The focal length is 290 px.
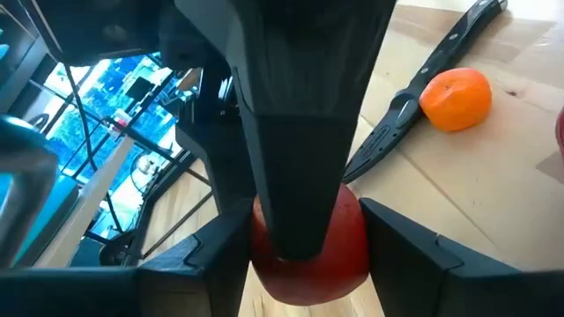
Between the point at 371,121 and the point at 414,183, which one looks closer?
the point at 414,183

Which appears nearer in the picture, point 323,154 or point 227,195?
point 323,154

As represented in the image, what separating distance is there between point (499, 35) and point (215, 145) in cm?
23.4

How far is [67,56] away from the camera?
0.113 meters

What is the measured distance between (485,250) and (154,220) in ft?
1.856

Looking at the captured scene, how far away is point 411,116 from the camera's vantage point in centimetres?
22.0

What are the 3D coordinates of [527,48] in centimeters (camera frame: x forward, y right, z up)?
(19.7, 16.9, 7.9)

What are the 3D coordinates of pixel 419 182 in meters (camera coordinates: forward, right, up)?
(0.197, 0.094, -0.015)

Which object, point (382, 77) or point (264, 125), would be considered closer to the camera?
point (264, 125)

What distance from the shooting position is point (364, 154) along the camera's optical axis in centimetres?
23.4

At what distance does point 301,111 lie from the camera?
0.066 metres

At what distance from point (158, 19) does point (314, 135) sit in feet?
0.307

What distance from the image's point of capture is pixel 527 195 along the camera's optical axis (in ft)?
0.484

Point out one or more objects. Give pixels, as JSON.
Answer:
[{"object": "slim black-handled knife", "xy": [414, 97]}]

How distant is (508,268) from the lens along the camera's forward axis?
0.189ft

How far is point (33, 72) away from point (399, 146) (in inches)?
175.13

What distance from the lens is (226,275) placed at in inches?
2.79

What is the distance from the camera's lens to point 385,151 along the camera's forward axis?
0.222 metres
